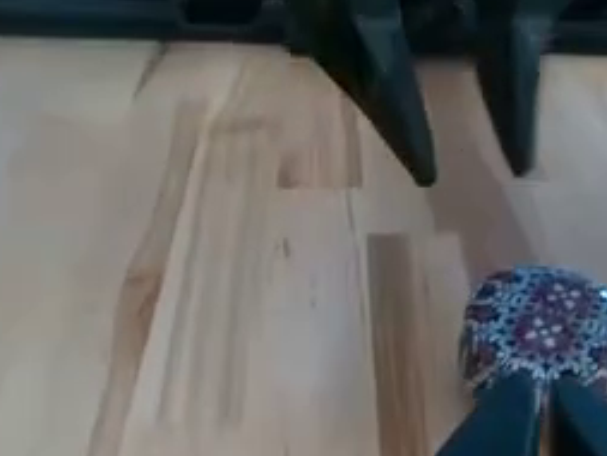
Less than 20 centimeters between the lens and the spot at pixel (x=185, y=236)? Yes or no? No
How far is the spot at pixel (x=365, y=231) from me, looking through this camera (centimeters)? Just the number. 37.7
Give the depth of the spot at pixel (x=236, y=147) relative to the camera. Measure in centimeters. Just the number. 44.2
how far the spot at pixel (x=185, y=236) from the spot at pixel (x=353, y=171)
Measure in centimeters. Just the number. 9.6
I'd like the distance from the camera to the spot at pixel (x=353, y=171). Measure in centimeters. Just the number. 42.0
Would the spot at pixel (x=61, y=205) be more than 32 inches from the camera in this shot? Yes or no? No
